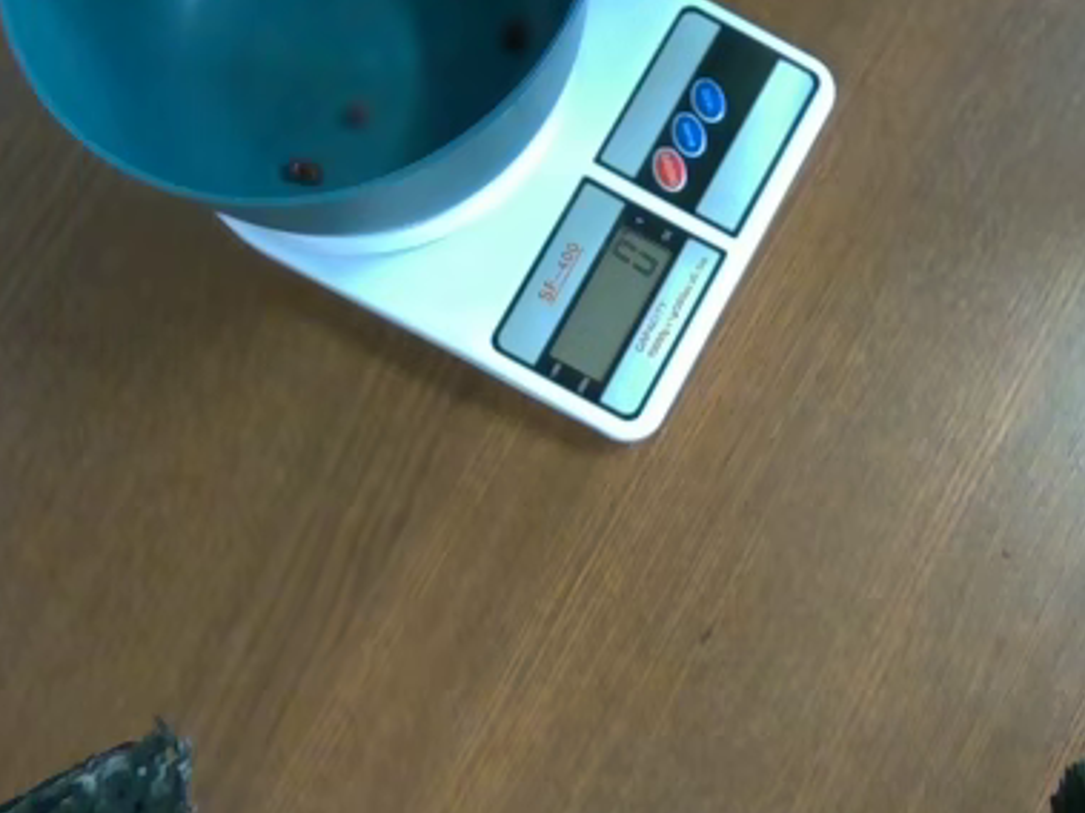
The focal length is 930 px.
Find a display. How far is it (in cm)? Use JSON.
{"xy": [628, 273], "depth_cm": 31.7}
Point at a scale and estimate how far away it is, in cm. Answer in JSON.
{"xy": [565, 281], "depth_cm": 31.5}
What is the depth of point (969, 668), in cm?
30.9
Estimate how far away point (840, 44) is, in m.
0.35
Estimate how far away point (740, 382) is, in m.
0.33
